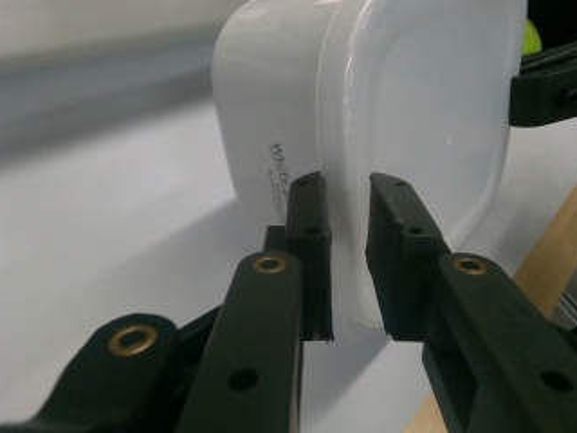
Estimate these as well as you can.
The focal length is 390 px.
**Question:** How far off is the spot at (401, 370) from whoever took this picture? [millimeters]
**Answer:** 187 mm.

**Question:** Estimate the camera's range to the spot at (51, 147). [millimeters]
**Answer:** 186 mm.

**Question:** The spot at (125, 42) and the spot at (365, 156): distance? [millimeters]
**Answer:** 167 mm.

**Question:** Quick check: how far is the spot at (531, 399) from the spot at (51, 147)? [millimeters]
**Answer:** 203 mm.

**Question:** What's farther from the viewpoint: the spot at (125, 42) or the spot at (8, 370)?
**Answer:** The spot at (125, 42).

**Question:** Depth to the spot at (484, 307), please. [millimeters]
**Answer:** 60 mm.

